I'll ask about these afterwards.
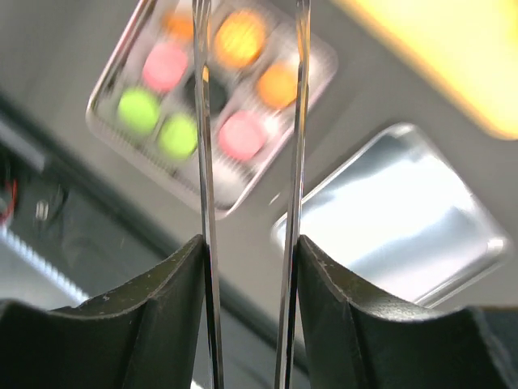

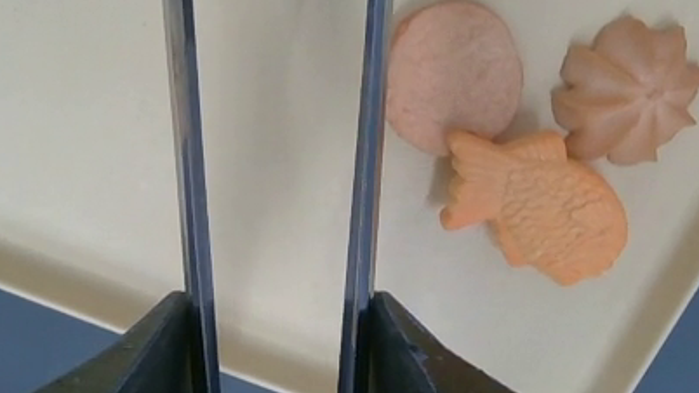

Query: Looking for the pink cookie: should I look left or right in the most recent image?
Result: Right
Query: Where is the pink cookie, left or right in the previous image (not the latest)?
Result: Left
